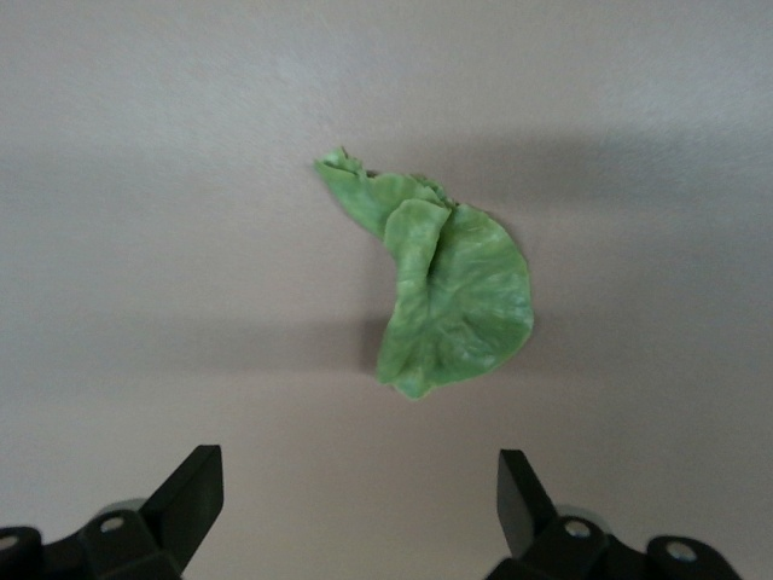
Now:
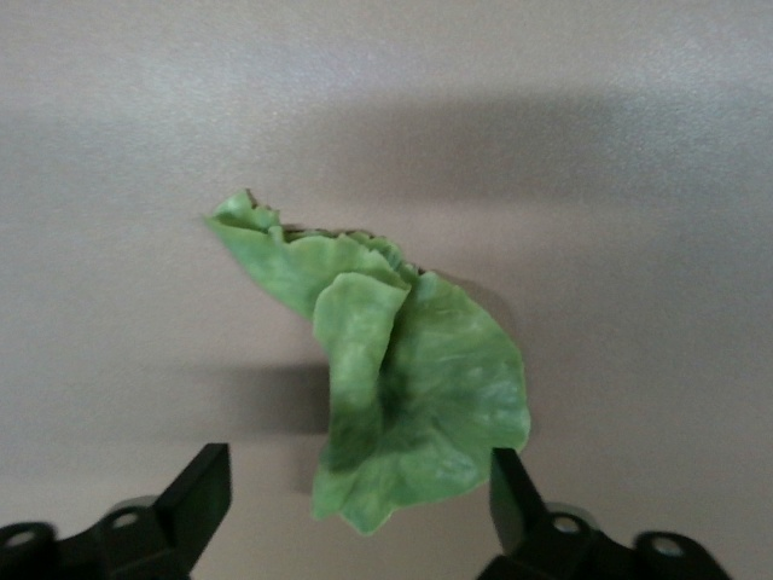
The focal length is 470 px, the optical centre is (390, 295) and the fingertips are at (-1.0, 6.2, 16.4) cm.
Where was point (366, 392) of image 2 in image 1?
[420, 279]
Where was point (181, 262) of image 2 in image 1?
[295, 197]
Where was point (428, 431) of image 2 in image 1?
[460, 323]
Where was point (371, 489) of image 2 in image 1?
[418, 365]
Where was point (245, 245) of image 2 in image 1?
[340, 183]
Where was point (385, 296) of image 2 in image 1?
[436, 213]
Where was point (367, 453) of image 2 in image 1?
[417, 333]
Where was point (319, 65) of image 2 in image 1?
[394, 63]
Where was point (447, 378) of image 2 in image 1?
[474, 280]
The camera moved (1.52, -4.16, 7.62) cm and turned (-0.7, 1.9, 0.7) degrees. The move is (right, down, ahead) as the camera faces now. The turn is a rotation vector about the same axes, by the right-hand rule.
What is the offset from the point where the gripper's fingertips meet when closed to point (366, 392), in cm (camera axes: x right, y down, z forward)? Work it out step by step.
Same point in image 1: (420, 279)
Lens distortion: small
Corrected for the turn = (420, 279) rotated by (0.7, -1.9, -0.7) degrees = (404, 273)
Disparity in y = 273 − 392 = -119 px
Pixels from centre = 273 − 295 = -22 px
Depth = (focal length × move down − pixels from centre × move ahead) / disparity = (470 × (-4.16) − (-22) × 7.62) / (-119) = (-1955.2 − (-167.64)) / (-119) = -1787.56 / (-119) = 15.0 cm
Right of the camera = (x − centre x) × depth / focal length = (366 − 390) × 15.0 / 470 = -0.8 cm
Down from the camera = (y − centre y) × depth / focal length = (392 − 295) × 15.0 / 470 = 3.1 cm
Offset = (right, down, depth) − fingertips = (-0.8, 3.1, 15.0) − (-1.0, 6.2, 16.4) = (0.2, -3.1, -1.4) cm
If I closed now, would that point be between the fingertips? no
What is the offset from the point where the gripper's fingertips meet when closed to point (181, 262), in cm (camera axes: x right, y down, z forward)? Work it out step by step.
Same point in image 1: (295, 197)
Lens distortion: small
Corrected for the turn = (295, 197) rotated by (0.7, -1.9, -0.7) degrees = (277, 192)
Disparity in x = 277 − 181 = 96 px
Pixels from centre = 277 − 390 = -113 px
Depth = (focal length × move right − pixels from centre × move ahead) / disparity = (470 × 1.52 − (-113) × 7.62) / 96 = (714.4 − (-861.06)) / 96 = 1575.46 / 96 = 16.4 cm
Right of the camera = (x − centre x) × depth / focal length = (181 − 390) × 16.4 / 470 = -7.3 cm
Down from the camera = (y − centre y) × depth / focal length = (262 − 295) × 16.4 / 470 = -1.2 cm
Offset = (right, down, depth) − fingertips = (-7.3, -1.2, 16.4) − (-1.0, 6.2, 16.4) = (-6.3, -7.4, 0.0) cm
If I closed now, would that point be between the fingertips? no
